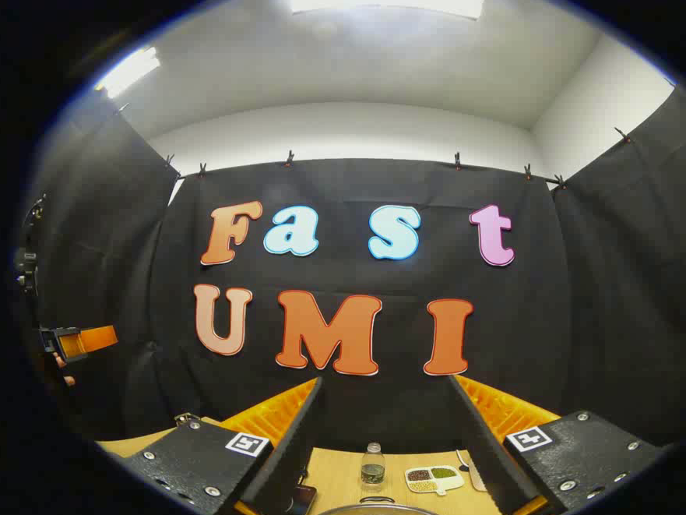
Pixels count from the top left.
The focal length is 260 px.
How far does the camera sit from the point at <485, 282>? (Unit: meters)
0.739 m
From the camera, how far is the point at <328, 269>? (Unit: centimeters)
83.2 cm
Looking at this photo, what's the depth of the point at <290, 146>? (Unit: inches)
89.1 in
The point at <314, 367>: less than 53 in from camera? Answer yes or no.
Yes
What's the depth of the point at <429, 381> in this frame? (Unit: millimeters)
683 mm
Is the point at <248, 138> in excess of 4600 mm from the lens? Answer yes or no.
No
